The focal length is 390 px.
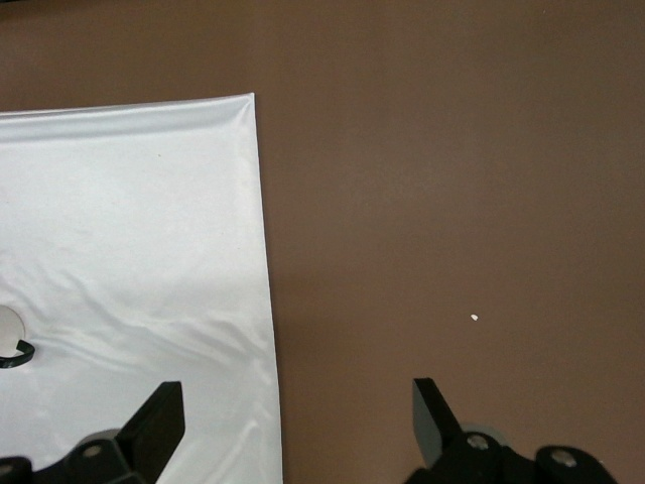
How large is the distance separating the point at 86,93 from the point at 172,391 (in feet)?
1.980

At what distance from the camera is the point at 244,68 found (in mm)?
574

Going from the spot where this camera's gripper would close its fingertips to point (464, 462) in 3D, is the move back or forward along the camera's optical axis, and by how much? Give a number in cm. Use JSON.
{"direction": "back", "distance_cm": 6.7}

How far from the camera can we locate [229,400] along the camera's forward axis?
595mm

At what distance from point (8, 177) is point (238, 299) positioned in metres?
0.396

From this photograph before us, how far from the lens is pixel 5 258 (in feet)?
1.944

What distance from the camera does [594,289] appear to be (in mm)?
576

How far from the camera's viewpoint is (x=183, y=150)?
580 millimetres

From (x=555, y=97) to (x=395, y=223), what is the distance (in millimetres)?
297

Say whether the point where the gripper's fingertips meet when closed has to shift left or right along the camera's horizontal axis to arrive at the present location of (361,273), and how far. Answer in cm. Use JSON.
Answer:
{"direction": "right", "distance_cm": 6.5}

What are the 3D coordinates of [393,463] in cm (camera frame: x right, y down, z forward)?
(10.6, 33.8, 59.6)

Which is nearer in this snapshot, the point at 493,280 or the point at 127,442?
the point at 127,442

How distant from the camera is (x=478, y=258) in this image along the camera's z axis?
0.578 m

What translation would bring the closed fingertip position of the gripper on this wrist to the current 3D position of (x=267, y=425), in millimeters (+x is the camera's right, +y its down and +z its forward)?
(-77, 218, 431)

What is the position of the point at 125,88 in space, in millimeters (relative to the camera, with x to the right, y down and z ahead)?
(-299, -233, 579)

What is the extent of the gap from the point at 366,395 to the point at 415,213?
28.6cm

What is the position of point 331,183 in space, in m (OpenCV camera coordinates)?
(0.009, -0.090, 0.579)

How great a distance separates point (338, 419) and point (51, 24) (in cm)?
73.4

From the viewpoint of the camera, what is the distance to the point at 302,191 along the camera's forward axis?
580mm

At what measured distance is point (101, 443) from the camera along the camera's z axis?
0.108m

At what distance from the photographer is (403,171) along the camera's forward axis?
57.5 centimetres

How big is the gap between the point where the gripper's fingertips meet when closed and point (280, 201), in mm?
439

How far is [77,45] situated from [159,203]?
26.5cm

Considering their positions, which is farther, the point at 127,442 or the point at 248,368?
the point at 248,368
